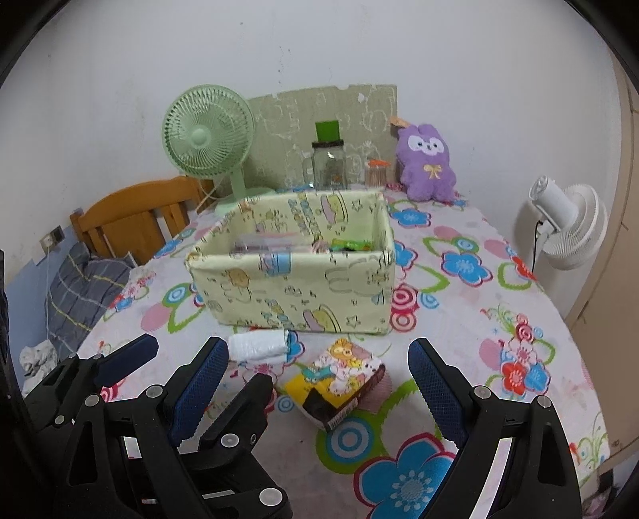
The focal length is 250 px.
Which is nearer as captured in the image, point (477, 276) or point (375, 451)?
point (375, 451)

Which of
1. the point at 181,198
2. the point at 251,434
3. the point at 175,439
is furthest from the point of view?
the point at 181,198

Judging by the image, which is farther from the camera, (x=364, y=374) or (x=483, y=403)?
(x=364, y=374)

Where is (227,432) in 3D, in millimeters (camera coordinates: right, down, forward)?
(-31, 55, 68)

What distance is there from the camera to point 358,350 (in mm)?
201

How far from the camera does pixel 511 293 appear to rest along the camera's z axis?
0.818 ft

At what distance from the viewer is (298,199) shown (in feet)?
1.036

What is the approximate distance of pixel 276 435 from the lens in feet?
0.545

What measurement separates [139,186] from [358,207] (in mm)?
813

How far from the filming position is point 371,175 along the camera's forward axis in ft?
1.833

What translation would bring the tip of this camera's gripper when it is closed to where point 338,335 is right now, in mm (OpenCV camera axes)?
(20, 27, 114)

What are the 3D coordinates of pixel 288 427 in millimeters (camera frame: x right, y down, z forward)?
(-23, 126, 172)

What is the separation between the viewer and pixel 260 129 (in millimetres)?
584

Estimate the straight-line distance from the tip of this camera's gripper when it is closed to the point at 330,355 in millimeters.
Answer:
79

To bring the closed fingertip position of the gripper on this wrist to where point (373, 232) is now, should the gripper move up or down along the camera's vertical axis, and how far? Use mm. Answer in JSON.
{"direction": "up", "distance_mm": 89}

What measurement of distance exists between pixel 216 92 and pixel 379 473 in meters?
0.594

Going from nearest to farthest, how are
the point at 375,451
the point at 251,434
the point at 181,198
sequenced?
1. the point at 251,434
2. the point at 375,451
3. the point at 181,198

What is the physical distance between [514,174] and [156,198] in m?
1.188

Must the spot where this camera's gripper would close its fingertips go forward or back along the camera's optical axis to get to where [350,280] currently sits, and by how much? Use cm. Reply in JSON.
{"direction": "forward", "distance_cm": 6.9}

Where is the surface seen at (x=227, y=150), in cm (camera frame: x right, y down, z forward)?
(-18.3, -24.8, 42.8)

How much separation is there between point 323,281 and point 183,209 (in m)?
0.739

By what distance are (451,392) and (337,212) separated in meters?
0.276

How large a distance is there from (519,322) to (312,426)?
0.832ft

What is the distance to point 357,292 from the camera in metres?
0.206

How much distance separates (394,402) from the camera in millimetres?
178

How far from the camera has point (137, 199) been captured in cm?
70.2
